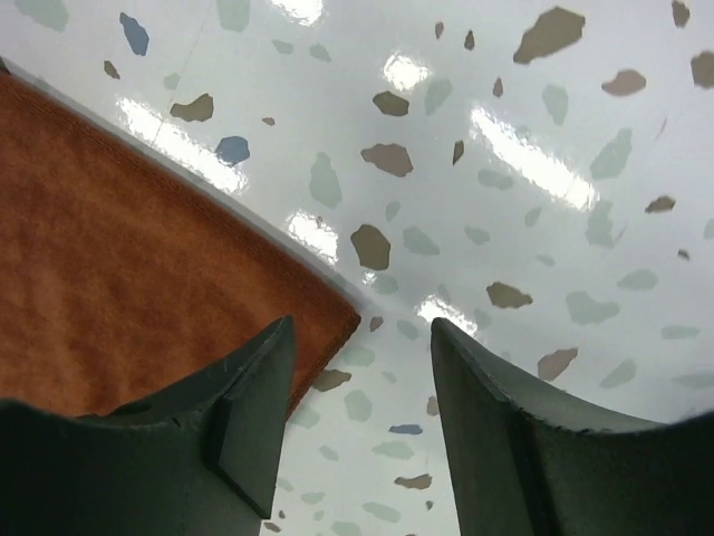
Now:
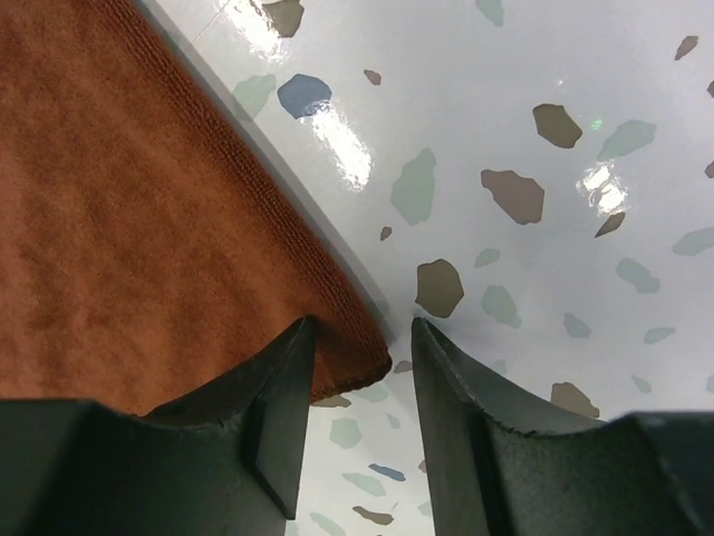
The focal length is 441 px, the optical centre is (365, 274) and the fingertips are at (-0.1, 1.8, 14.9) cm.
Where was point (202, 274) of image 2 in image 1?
[204, 306]
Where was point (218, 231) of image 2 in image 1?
[204, 267]
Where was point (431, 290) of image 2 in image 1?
[367, 251]
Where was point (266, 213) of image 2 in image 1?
[229, 234]
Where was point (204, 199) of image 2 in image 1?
[187, 244]
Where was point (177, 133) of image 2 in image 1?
[156, 203]
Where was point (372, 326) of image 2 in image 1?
[337, 298]
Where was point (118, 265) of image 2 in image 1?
[142, 326]
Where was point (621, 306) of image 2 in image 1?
[497, 206]
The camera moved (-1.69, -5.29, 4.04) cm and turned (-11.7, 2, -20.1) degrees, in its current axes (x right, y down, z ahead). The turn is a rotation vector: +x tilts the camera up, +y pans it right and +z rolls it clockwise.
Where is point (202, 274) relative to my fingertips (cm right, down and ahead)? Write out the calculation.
In image 1: (204, 306)
Lens distortion: small
Without the rotation = (204, 306) rotated by (11.7, -2, 20.1) degrees = (198, 155)
Parallax in y = 155 − 274 = -119 px
Pixels from centre = 155 − 274 = -119 px
Depth = (focal length × move down − pixels from centre × move ahead) ÷ parallax = (441 × (-5.29) − (-119) × 4.04) ÷ (-119) = (-2332.89 − (-480.76)) ÷ (-119) = -1852.13 ÷ (-119) = 15.6 cm
Right of the camera = (x − centre x) × depth ÷ focal length = (202 − 365) × 15.6 ÷ 441 = -5.8 cm
Down from the camera = (y − centre y) × depth ÷ focal length = (274 − 274) × 15.6 ÷ 441 = 0.0 cm
From the fingertips = (right, down, depth) − fingertips = (-5.8, 0.0, 15.6) − (-0.1, 1.8, 14.9) = (-5.7, -1.8, 0.7) cm
Between the fingers? no
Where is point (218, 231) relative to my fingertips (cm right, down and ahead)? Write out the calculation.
In image 1: (204, 267)
Lens distortion: small
Without the rotation = (204, 267) rotated by (11.7, -2, 20.1) degrees = (209, 115)
Parallax in y = 115 − 231 = -116 px
Pixels from centre = 115 − 274 = -159 px
Depth = (focal length × move down − pixels from centre × move ahead) ÷ parallax = (441 × (-5.29) − (-159) × 4.04) ÷ (-116) = (-2332.89 − (-642.36)) ÷ (-116) = -1690.53 ÷ (-116) = 14.6 cm
Right of the camera = (x − centre x) × depth ÷ focal length = (218 − 365) × 14.6 ÷ 441 = -4.9 cm
Down from the camera = (y − centre y) × depth ÷ focal length = (231 − 274) × 14.6 ÷ 441 = -1.4 cm
From the fingertips = (right, down, depth) − fingertips = (-4.9, -1.4, 14.6) − (-0.1, 1.8, 14.9) = (-4.8, -3.2, -0.3) cm
Between the fingers? no
